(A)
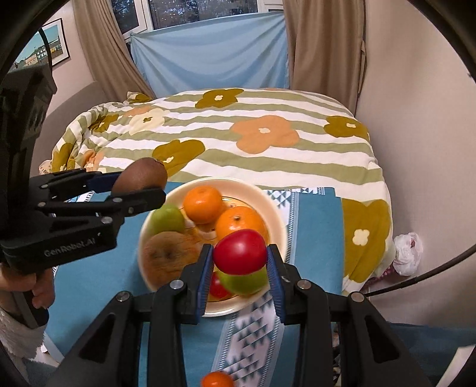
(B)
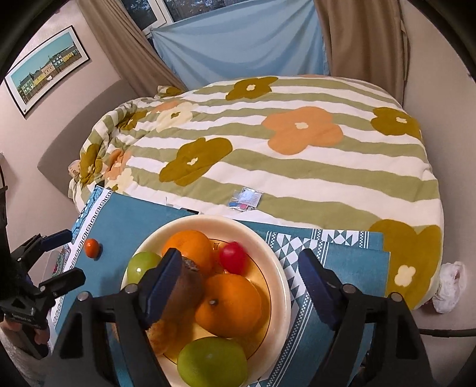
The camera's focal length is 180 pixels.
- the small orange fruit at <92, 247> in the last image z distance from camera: 255 millimeters
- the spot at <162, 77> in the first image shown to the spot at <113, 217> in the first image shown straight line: 1676 millimeters
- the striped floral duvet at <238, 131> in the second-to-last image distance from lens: 722 millimeters
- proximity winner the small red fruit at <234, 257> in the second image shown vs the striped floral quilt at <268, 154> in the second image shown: the small red fruit
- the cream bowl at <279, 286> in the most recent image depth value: 140 millimeters
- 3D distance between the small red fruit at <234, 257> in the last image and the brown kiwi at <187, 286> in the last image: 63 millimeters
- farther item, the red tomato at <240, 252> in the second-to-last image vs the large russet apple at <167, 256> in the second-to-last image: the large russet apple
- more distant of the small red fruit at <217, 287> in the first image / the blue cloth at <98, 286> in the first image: the blue cloth
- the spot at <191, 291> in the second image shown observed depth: 124 millimeters
